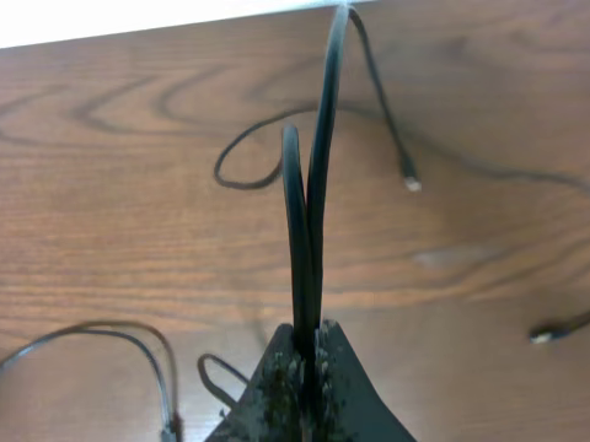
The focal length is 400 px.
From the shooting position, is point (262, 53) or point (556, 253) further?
point (262, 53)

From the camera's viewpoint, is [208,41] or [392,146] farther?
[208,41]

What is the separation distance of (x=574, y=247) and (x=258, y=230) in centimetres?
32.0

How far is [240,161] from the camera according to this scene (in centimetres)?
43.9

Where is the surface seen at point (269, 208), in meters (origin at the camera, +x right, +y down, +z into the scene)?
(-0.026, -0.014, 0.425)

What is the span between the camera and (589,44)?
0.440 meters

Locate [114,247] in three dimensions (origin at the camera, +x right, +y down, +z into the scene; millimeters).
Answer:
(-192, 28, 427)

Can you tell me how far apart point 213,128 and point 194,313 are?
0.204 m

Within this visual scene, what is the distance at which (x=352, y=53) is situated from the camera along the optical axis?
45.8 cm

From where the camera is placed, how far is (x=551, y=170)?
41.2cm

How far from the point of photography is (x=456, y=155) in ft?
1.389

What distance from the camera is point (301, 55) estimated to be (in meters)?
0.461

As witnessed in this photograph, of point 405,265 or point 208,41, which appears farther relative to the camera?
point 208,41

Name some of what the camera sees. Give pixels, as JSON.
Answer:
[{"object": "held cable", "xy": [304, 270]}]

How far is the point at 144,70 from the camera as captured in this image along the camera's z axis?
47.2 cm

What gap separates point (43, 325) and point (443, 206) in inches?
17.03

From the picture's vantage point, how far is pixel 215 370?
15.41 inches

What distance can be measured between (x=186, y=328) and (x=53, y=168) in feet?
0.789
